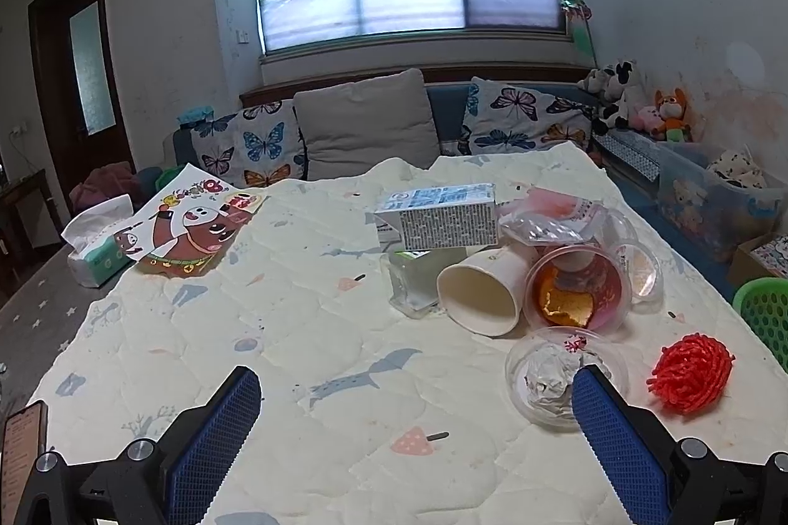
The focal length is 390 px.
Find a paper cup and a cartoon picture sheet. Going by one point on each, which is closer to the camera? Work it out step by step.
Paper cup: at (481, 291), depth ≈ 31.6 cm
Cartoon picture sheet: at (189, 221), depth ≈ 53.4 cm
Compare the depths: 31.6 < 53.4
Closer to the camera: paper cup
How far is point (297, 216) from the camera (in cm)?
57.2
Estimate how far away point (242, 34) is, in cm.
183.7
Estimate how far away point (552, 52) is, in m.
2.10
